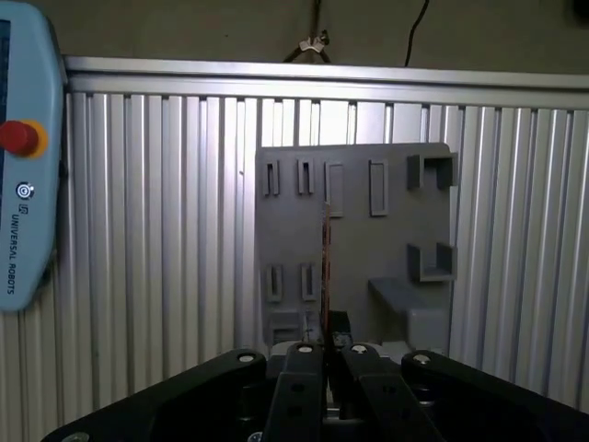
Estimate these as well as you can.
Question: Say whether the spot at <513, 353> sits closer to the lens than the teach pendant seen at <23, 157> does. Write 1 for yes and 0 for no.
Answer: 0

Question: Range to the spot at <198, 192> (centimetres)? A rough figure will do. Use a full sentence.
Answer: The camera is separated from the spot at <198, 192> by 39 cm.

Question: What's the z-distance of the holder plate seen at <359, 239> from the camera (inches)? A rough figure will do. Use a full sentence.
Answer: The camera is separated from the holder plate seen at <359, 239> by 15 in.

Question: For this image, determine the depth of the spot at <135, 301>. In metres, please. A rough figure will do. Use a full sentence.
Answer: Along the camera's viewing axis, the spot at <135, 301> is 0.40 m out.

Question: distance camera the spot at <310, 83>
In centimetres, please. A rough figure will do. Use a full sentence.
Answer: The spot at <310, 83> sits 38 cm from the camera.

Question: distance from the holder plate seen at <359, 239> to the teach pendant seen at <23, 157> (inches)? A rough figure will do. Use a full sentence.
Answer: The holder plate seen at <359, 239> and the teach pendant seen at <23, 157> are 13 in apart.

